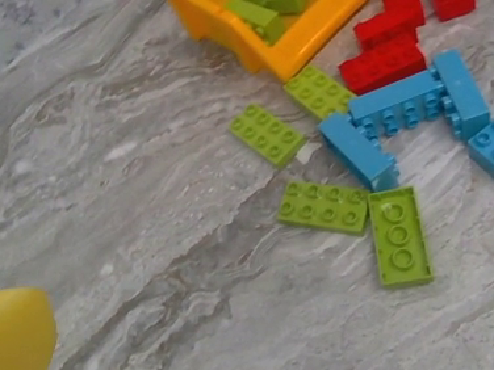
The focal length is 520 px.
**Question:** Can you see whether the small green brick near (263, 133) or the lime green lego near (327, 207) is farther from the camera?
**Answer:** the small green brick

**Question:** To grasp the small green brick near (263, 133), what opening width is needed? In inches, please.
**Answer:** about 1.2 inches

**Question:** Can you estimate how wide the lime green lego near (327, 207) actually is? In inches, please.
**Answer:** about 1.2 inches

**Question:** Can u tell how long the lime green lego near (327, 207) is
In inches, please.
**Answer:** about 2.5 inches

